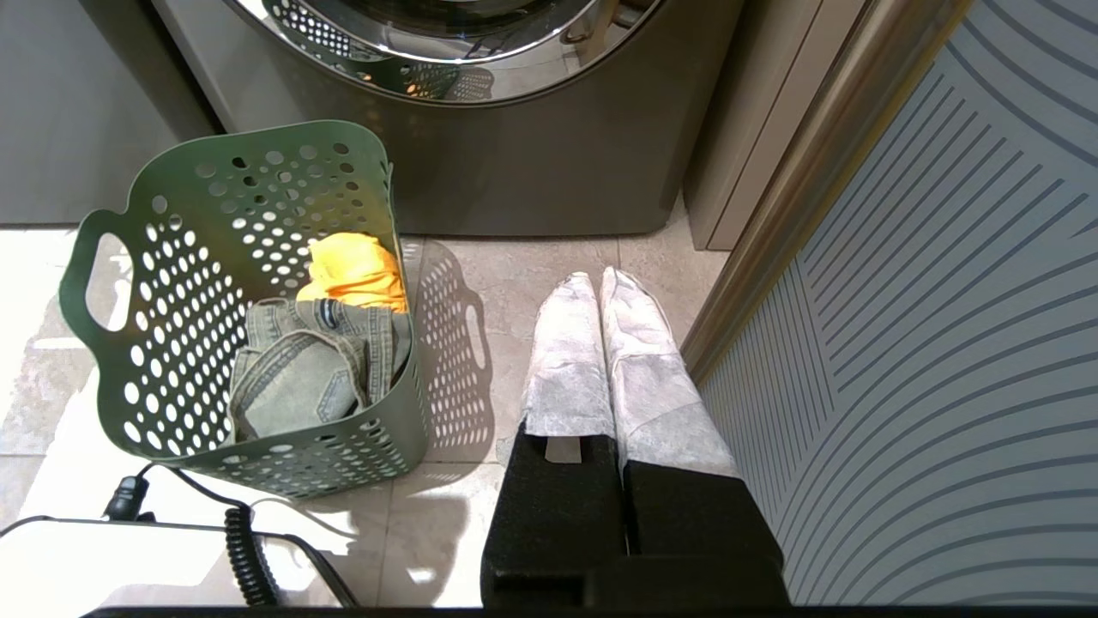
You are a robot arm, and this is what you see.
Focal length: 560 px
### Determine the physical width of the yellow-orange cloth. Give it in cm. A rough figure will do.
12 cm.

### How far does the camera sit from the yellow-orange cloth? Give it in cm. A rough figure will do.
75 cm.

